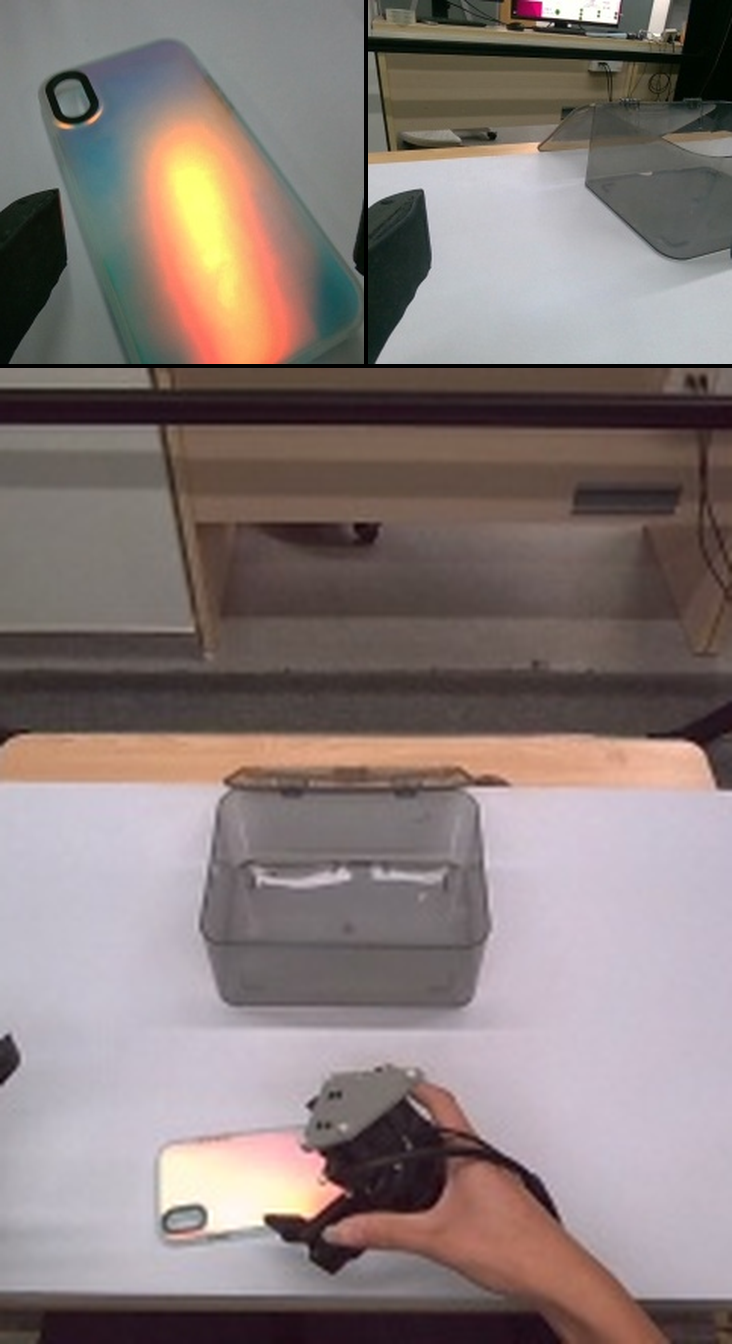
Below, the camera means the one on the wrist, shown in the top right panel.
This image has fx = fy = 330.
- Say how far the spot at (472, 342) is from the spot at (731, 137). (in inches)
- about 16.8 inches
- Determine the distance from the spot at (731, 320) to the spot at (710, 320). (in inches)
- about 0.6 inches
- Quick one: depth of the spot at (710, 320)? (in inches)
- about 9.0 inches
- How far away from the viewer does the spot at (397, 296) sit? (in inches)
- about 2.9 inches
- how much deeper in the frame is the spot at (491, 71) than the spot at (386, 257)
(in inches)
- about 52.3 inches
